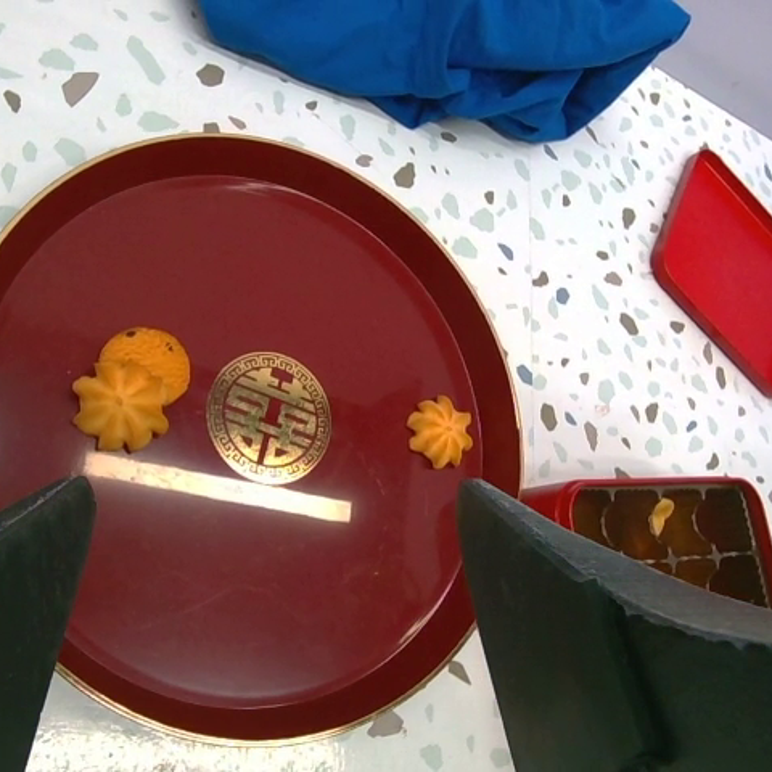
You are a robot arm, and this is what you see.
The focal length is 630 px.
For a person standing where the camera is and facing the same way, which hand, left or right, is farther from the dark red plate located at column 250, row 610?
Answer:
right
Is a small rightward camera yaw a good way to centre the gold emblem?
Answer:
no
